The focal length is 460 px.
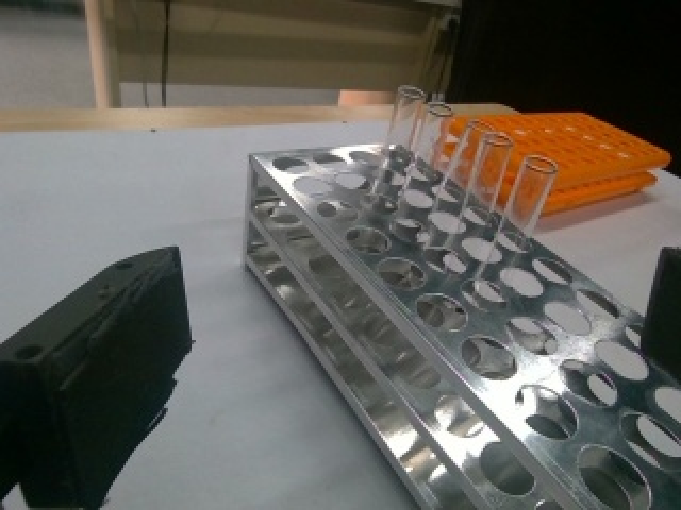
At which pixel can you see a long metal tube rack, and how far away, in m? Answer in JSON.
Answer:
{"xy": [469, 351], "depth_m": 0.148}

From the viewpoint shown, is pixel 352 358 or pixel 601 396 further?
pixel 352 358

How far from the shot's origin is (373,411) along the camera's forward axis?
0.636ft

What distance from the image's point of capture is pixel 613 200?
472 mm

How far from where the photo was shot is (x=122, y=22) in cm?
135.3

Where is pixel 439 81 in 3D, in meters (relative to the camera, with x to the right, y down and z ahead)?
(0.414, -0.721, 1.897)

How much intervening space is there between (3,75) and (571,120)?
2573 millimetres

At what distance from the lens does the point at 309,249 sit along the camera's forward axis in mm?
227

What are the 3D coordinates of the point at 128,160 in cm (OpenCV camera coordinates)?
(-16.0, -7.2, 35.8)

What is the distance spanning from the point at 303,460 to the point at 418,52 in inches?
75.50

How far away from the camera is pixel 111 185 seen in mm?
324

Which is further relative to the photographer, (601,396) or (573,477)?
(601,396)

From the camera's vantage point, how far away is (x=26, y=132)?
0.36 meters

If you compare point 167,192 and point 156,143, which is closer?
point 167,192

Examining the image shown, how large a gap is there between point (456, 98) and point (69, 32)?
259.6cm

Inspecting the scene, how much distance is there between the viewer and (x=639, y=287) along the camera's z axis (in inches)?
13.39

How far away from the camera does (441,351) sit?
14.6 cm

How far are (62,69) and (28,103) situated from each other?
0.51 m
